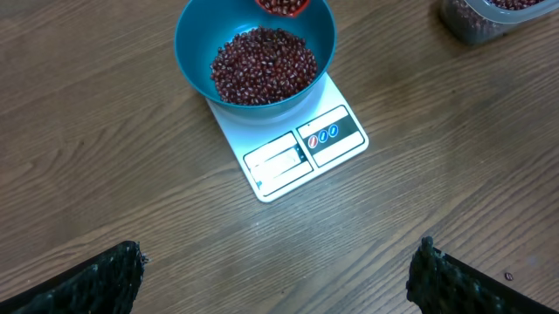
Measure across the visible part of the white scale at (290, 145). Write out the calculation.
True size: about 15.1 cm
Opposite edges: (234, 152), (342, 97)
Size in pixels = sqrt((342 - 234)^2 + (152 - 97)^2) = 121 px
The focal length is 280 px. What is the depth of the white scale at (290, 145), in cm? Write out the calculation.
Depth = focal length * true size / size in pixels = 280 * 15.1 / 121 = 34.9 cm
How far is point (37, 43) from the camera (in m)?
0.43
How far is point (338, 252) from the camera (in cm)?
32.7
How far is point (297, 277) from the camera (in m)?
0.32
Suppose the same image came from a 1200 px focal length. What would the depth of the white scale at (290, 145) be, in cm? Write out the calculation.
Depth = focal length * true size / size in pixels = 1200 * 15.1 / 121 = 149.8 cm
